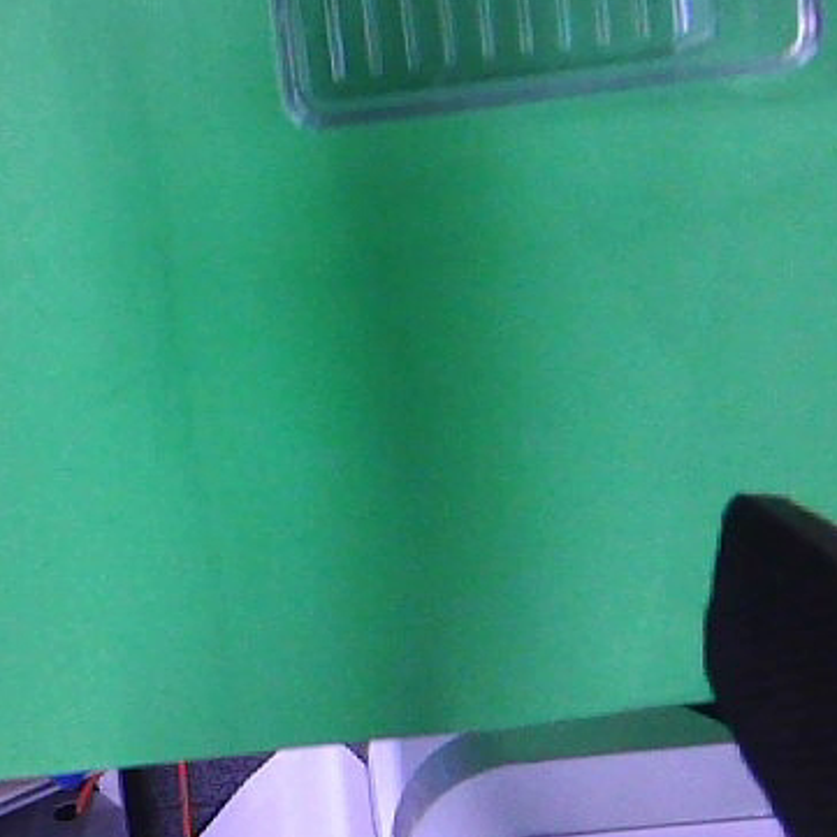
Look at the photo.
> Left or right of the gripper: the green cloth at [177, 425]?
left
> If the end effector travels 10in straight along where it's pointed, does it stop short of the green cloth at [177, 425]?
no
